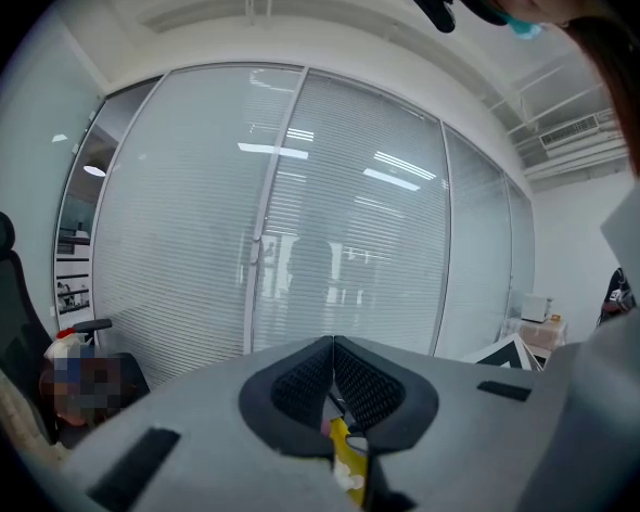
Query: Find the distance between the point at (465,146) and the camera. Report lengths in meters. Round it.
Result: about 0.93 m
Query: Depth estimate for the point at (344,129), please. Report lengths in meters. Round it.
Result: about 0.76 m
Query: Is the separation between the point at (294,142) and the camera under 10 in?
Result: no
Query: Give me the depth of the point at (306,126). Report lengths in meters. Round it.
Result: about 0.72 m
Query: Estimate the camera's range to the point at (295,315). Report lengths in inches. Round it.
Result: about 27 in
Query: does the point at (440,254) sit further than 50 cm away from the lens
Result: yes
